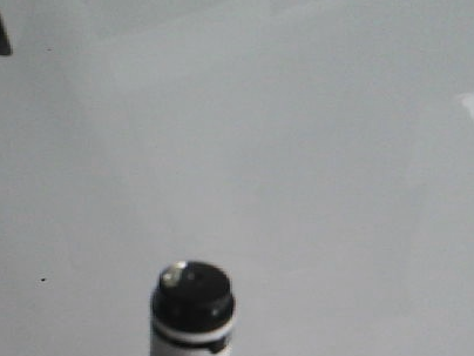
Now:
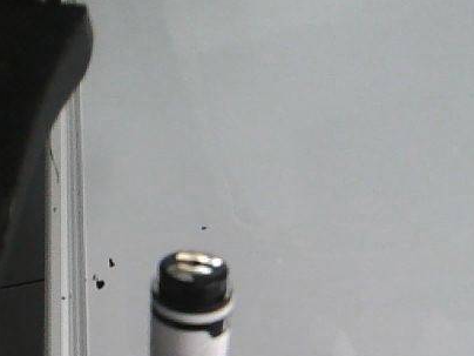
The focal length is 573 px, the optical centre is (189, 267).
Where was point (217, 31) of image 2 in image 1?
[59, 97]
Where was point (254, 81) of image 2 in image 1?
[90, 141]
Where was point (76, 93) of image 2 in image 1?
out of view
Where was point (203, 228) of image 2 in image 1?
[43, 279]
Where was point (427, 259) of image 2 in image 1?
hidden
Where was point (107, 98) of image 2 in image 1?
out of view
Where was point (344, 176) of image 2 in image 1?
[164, 221]
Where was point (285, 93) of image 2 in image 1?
[116, 150]
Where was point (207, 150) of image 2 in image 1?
[48, 207]
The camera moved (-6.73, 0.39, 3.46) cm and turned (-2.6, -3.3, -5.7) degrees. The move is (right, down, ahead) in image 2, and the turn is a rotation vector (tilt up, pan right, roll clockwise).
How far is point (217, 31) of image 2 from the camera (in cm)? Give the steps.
Match in image 1: (59, 97)
Lens distortion: small
Corrected for the turn = (59, 97) rotated by (2.6, 3.3, 5.7) degrees = (110, 60)
Parallax in x = 110 - 217 = -107 px
Pixels from centre = 110 - 189 = -79 px
Depth = (focal length * move right - pixels from centre * move ahead) / parallax = (573 * (-6.73) - (-79) * 3.46) / (-107) = (-3856.29 - (-273.34)) / (-107) = -3582.95 / (-107) = 33.5 cm
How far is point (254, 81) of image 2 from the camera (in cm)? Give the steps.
Match in image 1: (90, 141)
Lens distortion: small
Corrected for the turn = (90, 141) rotated by (2.6, 3.3, 5.7) degrees = (137, 107)
Parallax in x = 137 - 254 = -117 px
Pixels from centre = 137 - 189 = -52 px
Depth = (focal length * move right - pixels from centre * move ahead) / parallax = (573 * (-6.73) - (-52) * 3.46) / (-117) = (-3856.29 - (-179.92)) / (-117) = -3676.37 / (-117) = 31.4 cm
